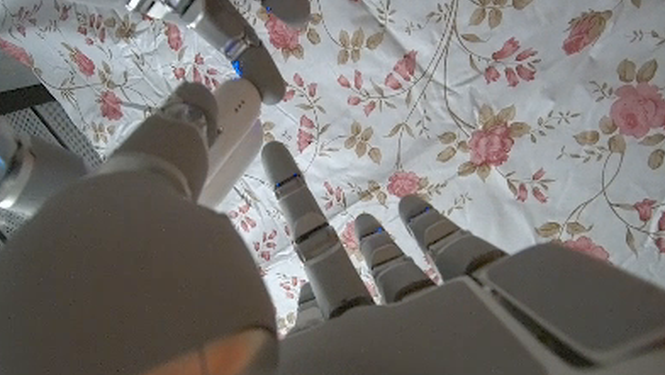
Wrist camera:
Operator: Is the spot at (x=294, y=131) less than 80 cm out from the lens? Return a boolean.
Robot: True
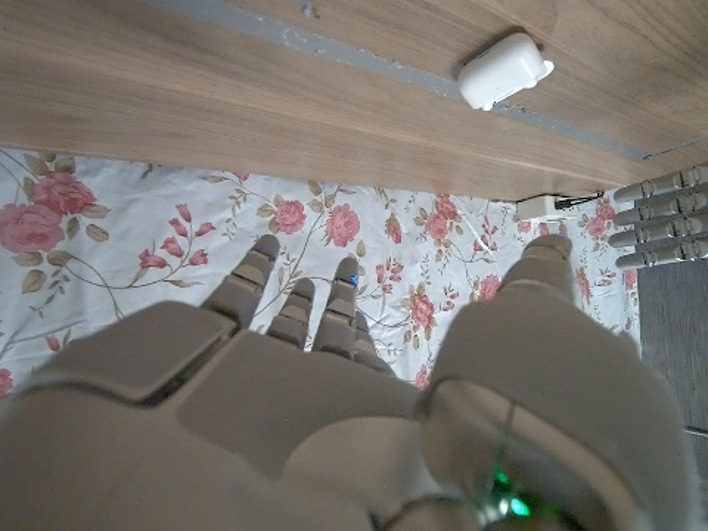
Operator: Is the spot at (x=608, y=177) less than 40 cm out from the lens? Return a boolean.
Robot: False
